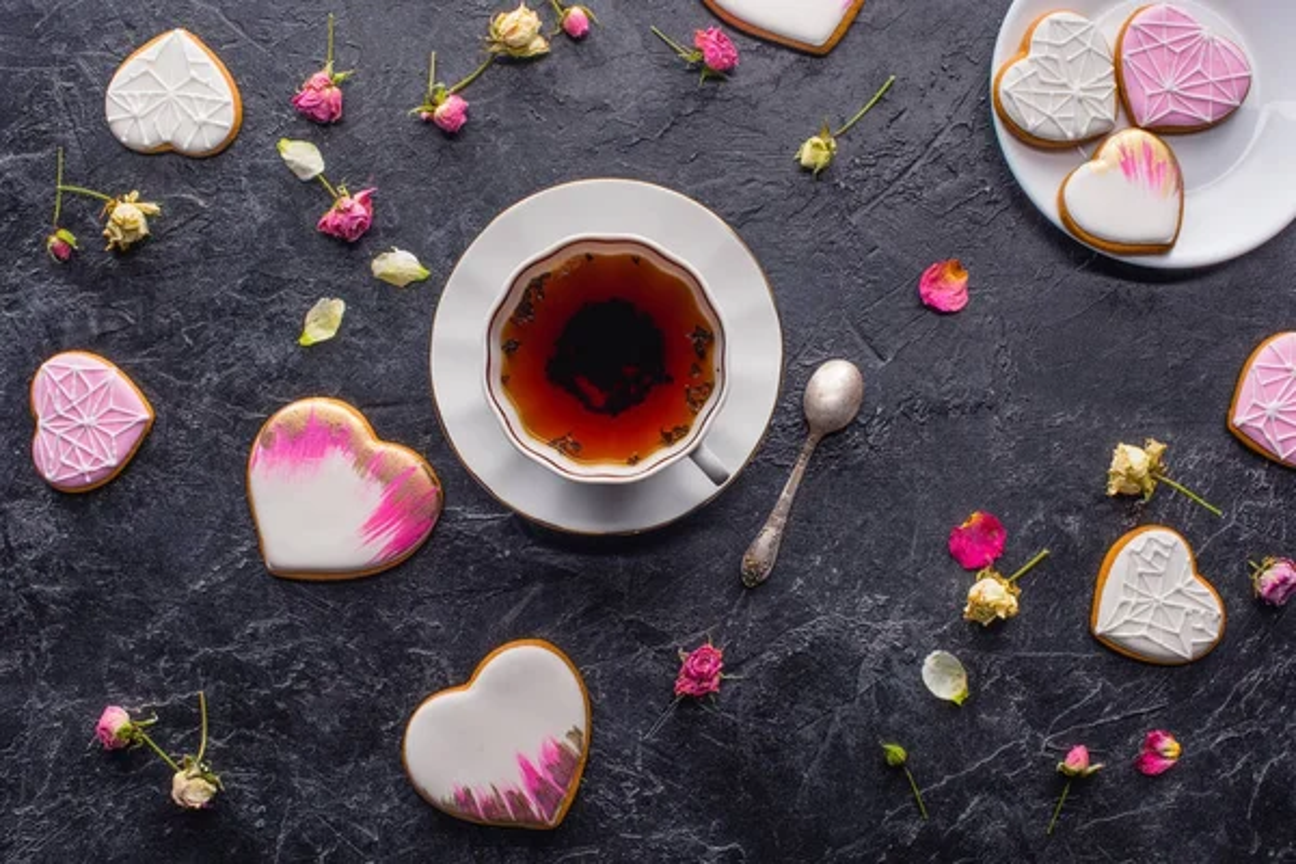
the silver teaspoon depth value: 767 millimetres
sensor-to-white saucer at pixel 541,236 distance: 752 millimetres
lens-to-heart shaped cookie at pixel 338,493 distance: 773 millimetres
point 50,642 depth value: 783 millimetres
